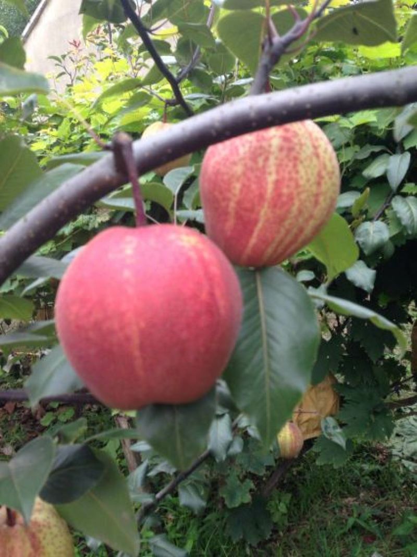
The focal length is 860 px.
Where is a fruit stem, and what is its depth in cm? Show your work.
Position in the image: (130, 172)
Endpoints: (118, 132), (144, 225)
Size in the image = √((144 − 118)² + (225 − 132)²) = 97 px
Actual size ≈ 4.0 cm
Distance from the camera = focal length × actual size / size in the image = 860 × 4.0 / 97 = 35.5 cm
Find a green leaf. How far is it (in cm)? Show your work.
Position in the image: (273, 349)
Endpoints: (266, 444), (278, 269)
Size in the image = √((278 − 266)² + (444 − 269)²) = 175 px
Actual size ≈ 8.6 cm
Distance from the camera = focal length × actual size / size in the image = 860 × 8.6 / 175 = 42.3 cm
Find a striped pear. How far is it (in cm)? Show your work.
Position in the image: (268, 191)
Endpoints: (218, 245), (324, 133)
Size in the image = √((324 − 218)² + (245 − 133)²) = 154 px
Actual size ≈ 7.6 cm
Distance from the camera = focal length × actual size / size in the image = 860 × 7.6 / 154 = 42.4 cm
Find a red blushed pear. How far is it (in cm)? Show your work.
Position in the image: (149, 315)
Endpoints: (85, 384), (216, 246)
Size in the image = √((216 − 85)² + (384 − 246)²) = 190 px
Actual size ≈ 7.9 cm
Distance from the camera = focal length × actual size / size in the image = 860 × 7.9 / 190 = 35.8 cm
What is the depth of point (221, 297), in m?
0.362
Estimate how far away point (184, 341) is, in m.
0.353
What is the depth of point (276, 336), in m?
0.426
